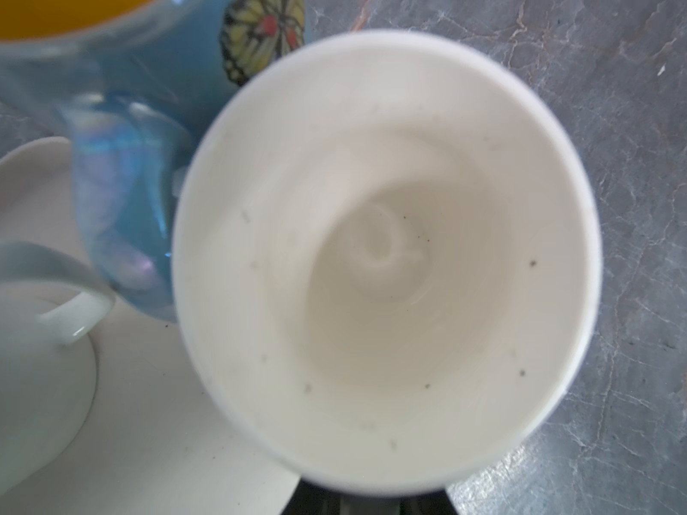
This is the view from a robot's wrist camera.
> For the longest reach from an image edge to the white mug @ (33, 422), should the arm enter from the left or right edge?
right
> Which side of the image, right or left, is farther from the light blue mug @ (127, 84)?
right
> If the lens is focused on the light blue mug @ (127, 84), should I tell the photographer to turn the focus farther or nearer to sharpen the white mug @ (33, 422)?
farther
> Someone who gets it wrong says the white mug @ (33, 422) is on which side of the gripper in the camera view, right or left?
right
